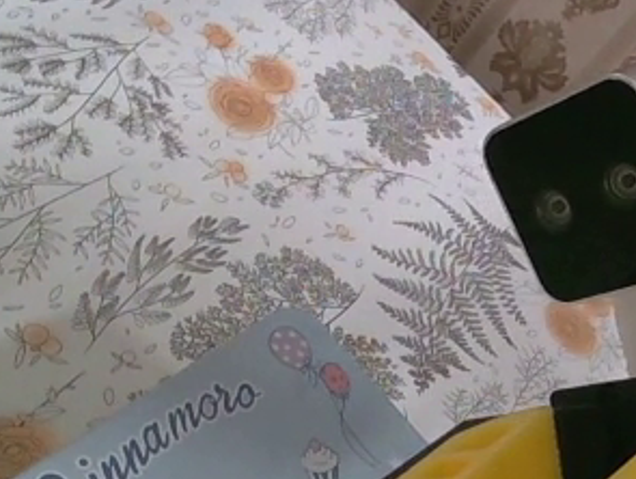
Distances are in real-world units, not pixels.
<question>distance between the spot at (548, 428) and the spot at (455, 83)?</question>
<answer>Best guess: 19.3 in.</answer>
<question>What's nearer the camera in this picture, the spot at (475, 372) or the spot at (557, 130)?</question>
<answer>The spot at (557, 130) is nearer.</answer>
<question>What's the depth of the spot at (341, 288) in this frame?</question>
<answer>17.3 in from the camera.</answer>
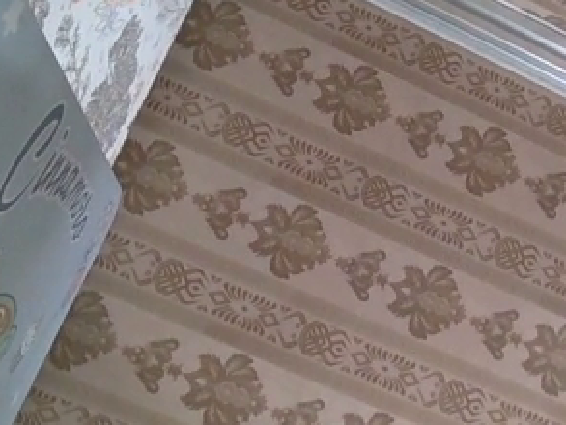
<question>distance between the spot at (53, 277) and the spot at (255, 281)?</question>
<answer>Best guess: 18.1 in.</answer>
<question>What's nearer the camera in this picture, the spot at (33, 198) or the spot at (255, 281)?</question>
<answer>The spot at (33, 198) is nearer.</answer>
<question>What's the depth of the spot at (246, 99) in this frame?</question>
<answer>26.7 in from the camera.</answer>
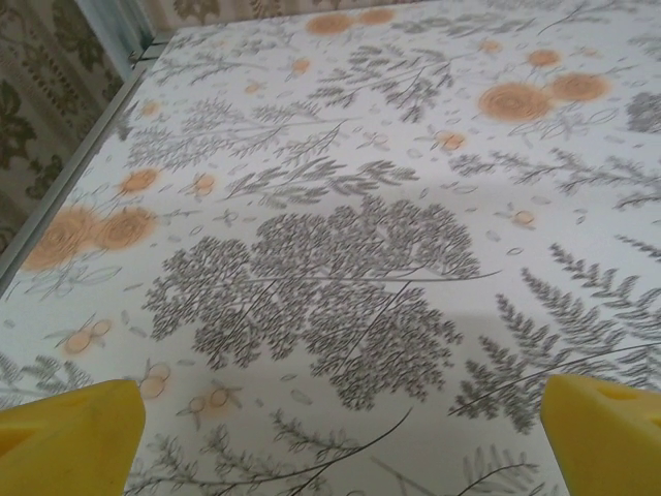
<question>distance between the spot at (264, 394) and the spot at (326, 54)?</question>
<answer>Best guess: 10.3 in.</answer>
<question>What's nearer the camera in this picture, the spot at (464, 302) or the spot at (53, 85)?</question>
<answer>The spot at (464, 302) is nearer.</answer>
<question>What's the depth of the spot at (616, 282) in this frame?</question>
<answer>6.5 in from the camera.</answer>
